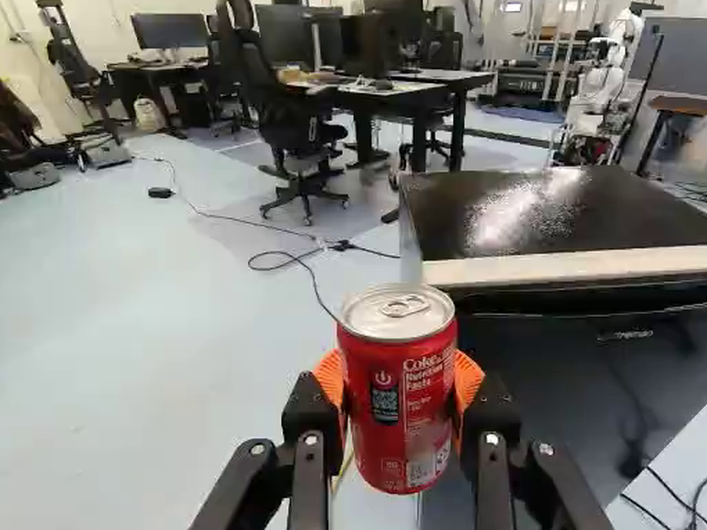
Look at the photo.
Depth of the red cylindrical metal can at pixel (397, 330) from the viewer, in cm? 14.7 cm
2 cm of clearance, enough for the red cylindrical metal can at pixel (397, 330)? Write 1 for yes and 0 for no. 0
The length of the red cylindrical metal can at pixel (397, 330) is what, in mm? 115 mm
